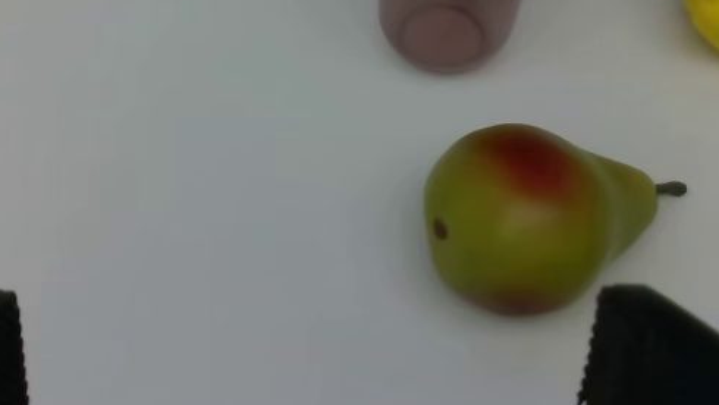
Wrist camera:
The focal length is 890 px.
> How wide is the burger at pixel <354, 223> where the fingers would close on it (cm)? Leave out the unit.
Burger not visible
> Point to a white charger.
Not visible
